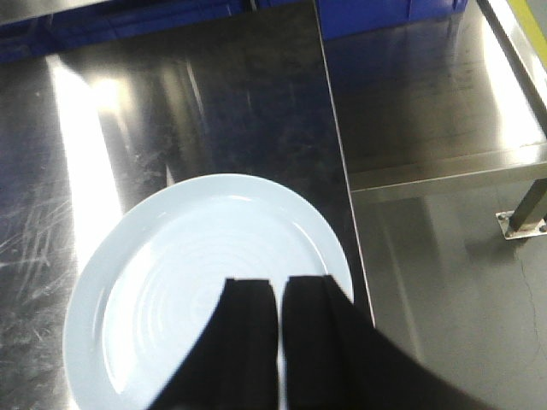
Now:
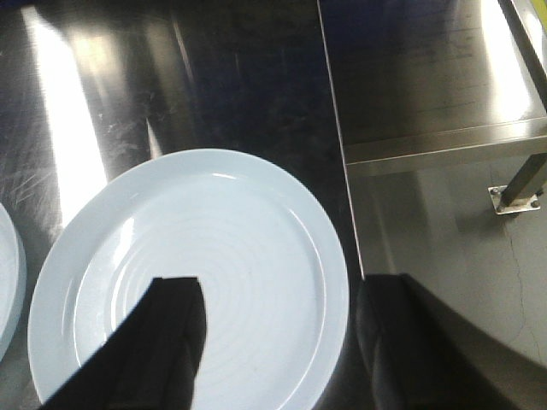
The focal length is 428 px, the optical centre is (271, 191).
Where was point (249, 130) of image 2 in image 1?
[261, 157]
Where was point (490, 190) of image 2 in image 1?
[497, 215]
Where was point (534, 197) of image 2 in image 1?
[542, 222]
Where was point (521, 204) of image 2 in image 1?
[530, 229]
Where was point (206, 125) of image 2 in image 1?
[222, 153]
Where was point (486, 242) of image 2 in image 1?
[497, 268]
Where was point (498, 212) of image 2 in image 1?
[507, 237]
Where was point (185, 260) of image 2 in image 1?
[204, 276]
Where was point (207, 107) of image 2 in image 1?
[222, 138]
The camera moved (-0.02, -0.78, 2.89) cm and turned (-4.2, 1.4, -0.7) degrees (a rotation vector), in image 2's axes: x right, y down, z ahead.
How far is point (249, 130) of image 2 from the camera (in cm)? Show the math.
Same point in image 1: (261, 157)
Lens distortion: small
Without the rotation = (261, 157) rotated by (4.2, -1.4, 0.7) degrees = (251, 125)
Parallax in y = 125 - 130 = -5 px, too small to triangulate
Depth by eye ~ 31.3 cm
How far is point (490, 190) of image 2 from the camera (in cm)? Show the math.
Same point in image 1: (497, 215)
Lens distortion: small
Without the rotation = (497, 215) rotated by (4.2, -1.4, 0.7) degrees = (483, 186)
Parallax in x = 483 - 490 = -7 px, too small to triangulate
Depth by eye ~ 105.8 cm
